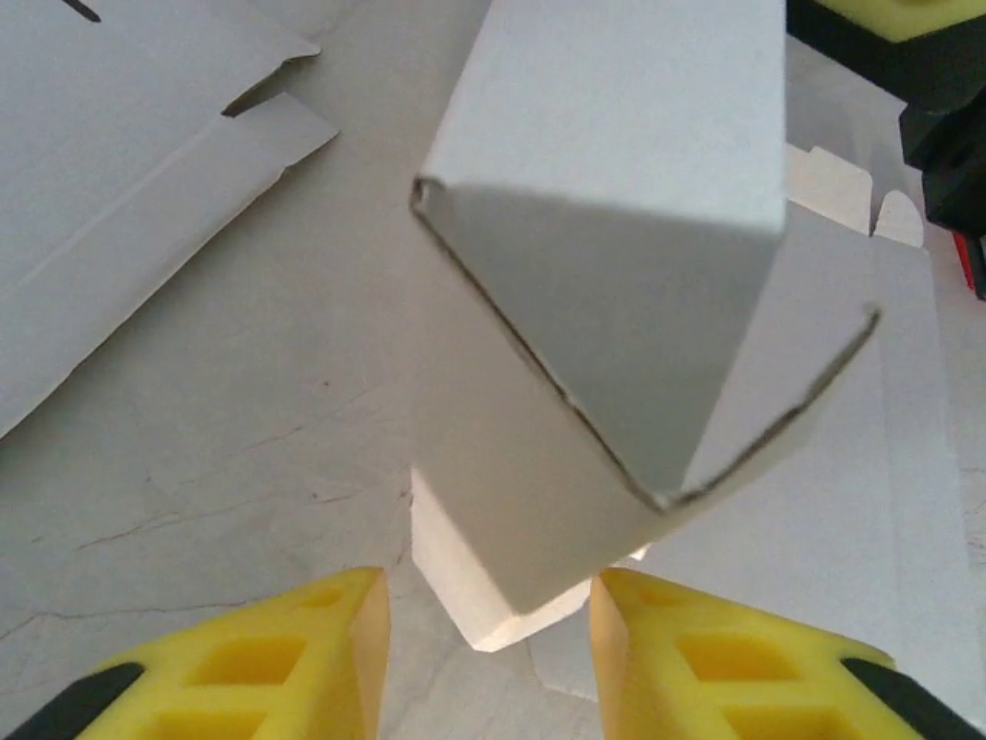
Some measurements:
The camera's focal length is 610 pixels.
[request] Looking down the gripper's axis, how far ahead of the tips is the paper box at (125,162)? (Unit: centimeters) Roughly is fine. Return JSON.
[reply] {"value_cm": 11}
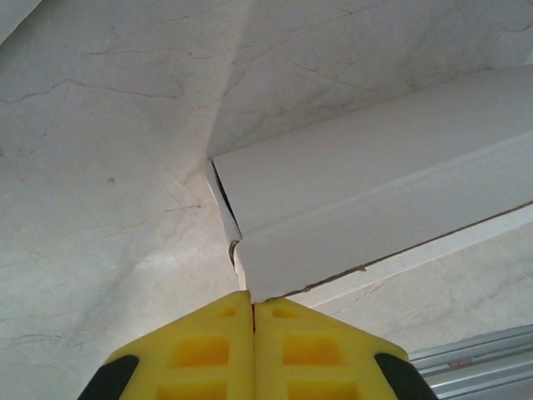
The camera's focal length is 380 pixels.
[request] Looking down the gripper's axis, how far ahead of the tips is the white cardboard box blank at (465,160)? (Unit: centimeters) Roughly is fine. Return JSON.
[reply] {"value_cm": 4}
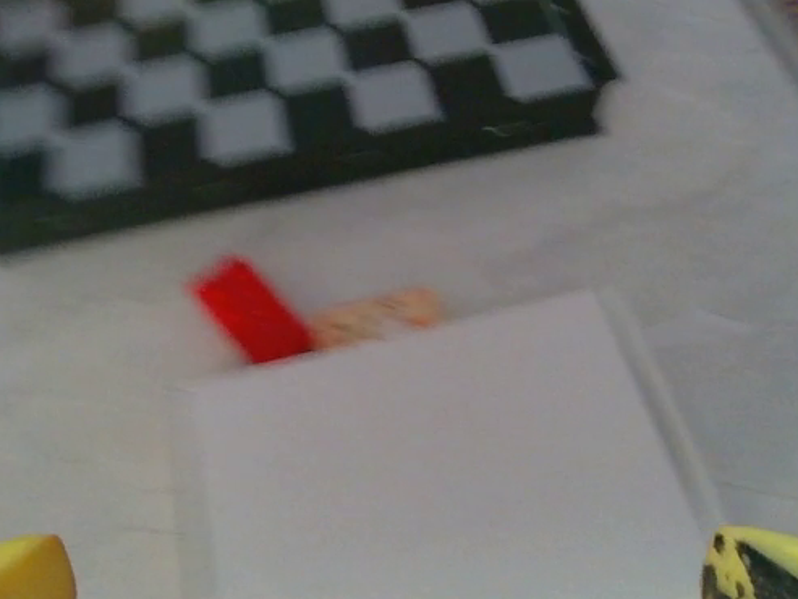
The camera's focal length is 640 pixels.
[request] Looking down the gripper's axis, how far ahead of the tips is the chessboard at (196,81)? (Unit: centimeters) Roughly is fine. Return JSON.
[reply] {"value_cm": 31}
